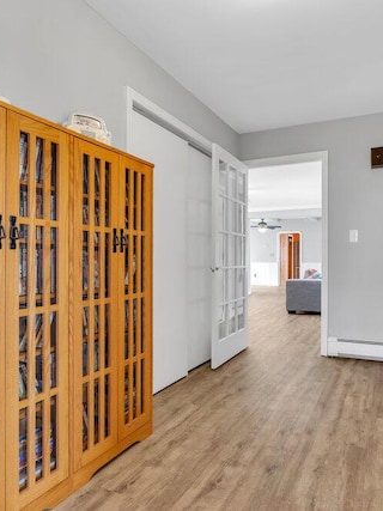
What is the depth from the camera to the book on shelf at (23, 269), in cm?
140.9
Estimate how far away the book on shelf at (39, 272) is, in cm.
147.7
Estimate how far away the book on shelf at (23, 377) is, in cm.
140.9
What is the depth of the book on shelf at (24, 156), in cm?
141.2
